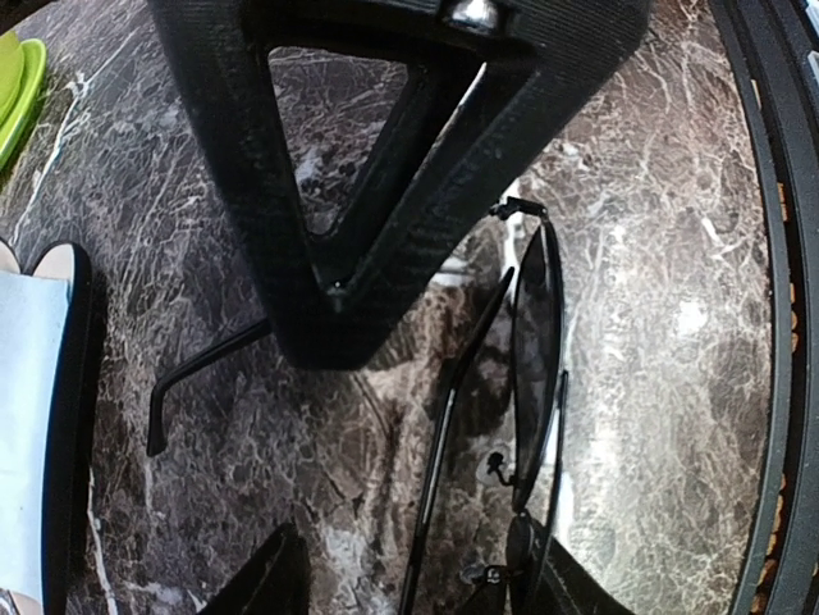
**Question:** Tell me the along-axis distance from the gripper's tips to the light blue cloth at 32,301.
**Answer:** 6.3 cm

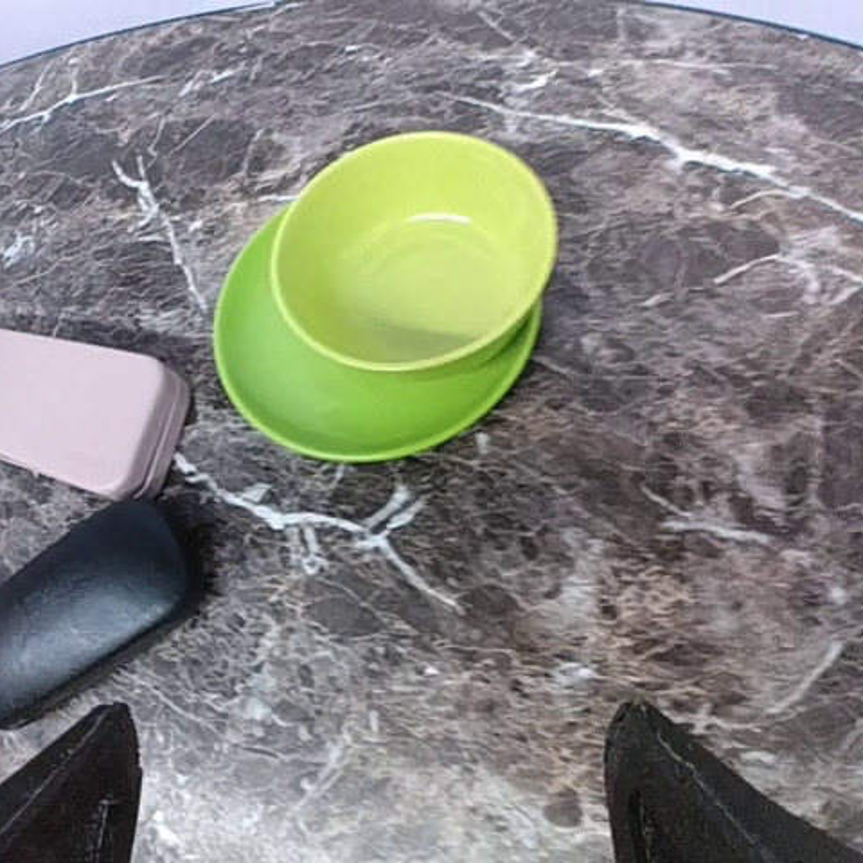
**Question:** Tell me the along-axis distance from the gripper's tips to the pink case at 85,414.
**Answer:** 18.7 cm

